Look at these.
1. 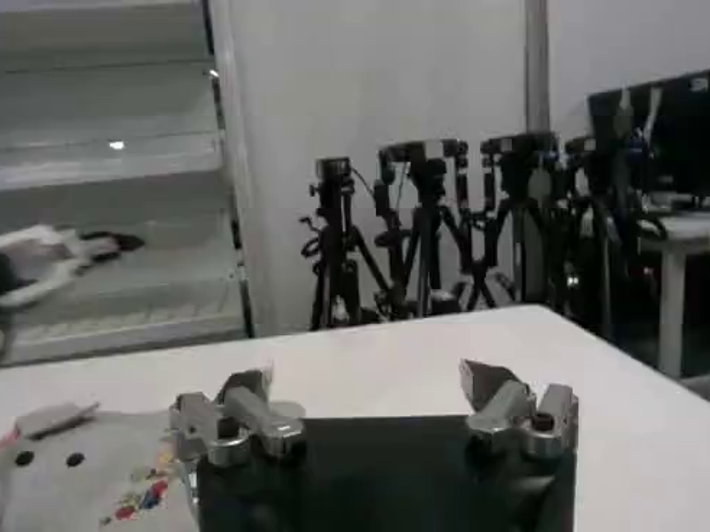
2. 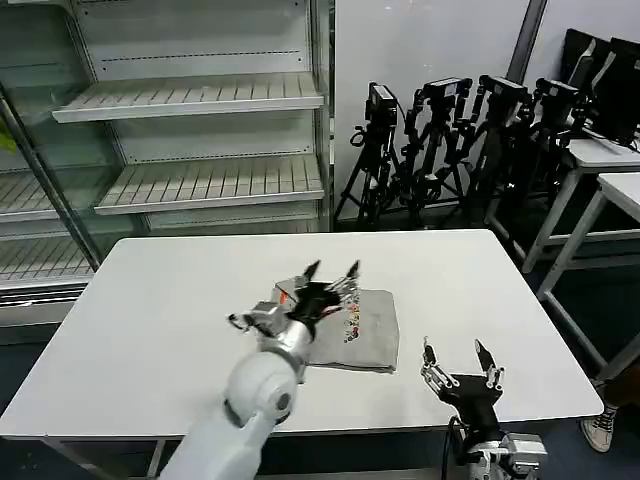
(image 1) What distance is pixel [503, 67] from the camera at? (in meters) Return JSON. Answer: {"answer_m": 1.75}
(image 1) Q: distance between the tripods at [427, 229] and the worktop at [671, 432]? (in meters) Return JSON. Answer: {"answer_m": 0.93}
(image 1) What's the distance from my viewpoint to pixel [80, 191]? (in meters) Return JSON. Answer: {"answer_m": 1.35}
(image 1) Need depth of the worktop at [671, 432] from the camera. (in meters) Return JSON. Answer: {"answer_m": 0.40}
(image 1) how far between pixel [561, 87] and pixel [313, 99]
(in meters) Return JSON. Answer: {"answer_m": 0.94}
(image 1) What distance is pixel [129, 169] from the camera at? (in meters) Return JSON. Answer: {"answer_m": 1.03}
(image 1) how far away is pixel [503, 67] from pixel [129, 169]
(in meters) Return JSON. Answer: {"answer_m": 1.36}
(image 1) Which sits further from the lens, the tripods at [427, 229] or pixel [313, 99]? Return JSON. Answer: {"answer": "pixel [313, 99]"}
